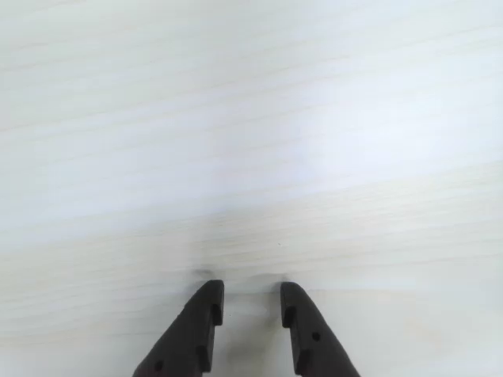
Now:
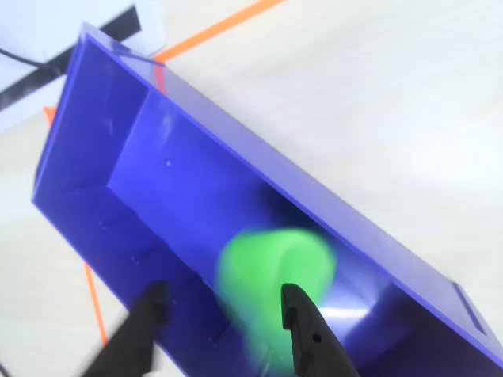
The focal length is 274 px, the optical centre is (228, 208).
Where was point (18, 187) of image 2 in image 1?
out of view
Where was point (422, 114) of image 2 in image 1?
out of view
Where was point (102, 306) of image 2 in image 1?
out of view
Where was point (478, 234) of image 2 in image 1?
out of view
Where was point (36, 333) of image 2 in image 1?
out of view
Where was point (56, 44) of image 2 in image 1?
out of view
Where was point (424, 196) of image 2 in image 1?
out of view
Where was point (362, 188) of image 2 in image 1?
out of view
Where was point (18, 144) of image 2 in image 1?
out of view
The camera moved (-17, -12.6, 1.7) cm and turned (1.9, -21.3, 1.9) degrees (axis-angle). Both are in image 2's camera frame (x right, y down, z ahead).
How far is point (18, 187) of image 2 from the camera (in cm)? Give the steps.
Match in image 1: out of view, so can't triangulate
Estimated depth ≈ 27.8 cm
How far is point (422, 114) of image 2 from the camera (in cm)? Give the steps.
Match in image 1: out of view, so can't triangulate
Estimated depth ≈ 13.9 cm
